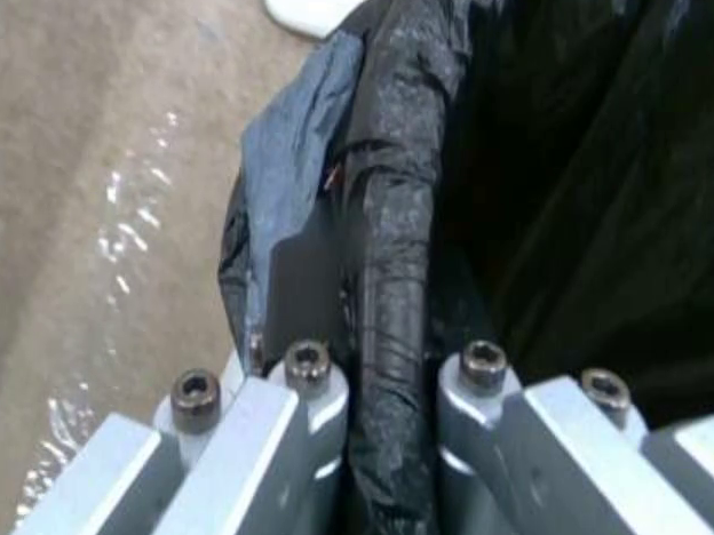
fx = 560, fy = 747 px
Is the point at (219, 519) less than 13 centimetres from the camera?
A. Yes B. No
A

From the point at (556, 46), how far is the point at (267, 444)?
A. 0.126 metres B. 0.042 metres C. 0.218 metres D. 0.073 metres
A

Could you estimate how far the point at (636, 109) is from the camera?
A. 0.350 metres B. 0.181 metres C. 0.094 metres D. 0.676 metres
B

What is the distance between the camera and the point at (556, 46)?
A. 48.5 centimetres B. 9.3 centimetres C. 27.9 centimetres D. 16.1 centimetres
D

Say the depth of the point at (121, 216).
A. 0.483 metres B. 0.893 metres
A

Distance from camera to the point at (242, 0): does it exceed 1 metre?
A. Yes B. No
B

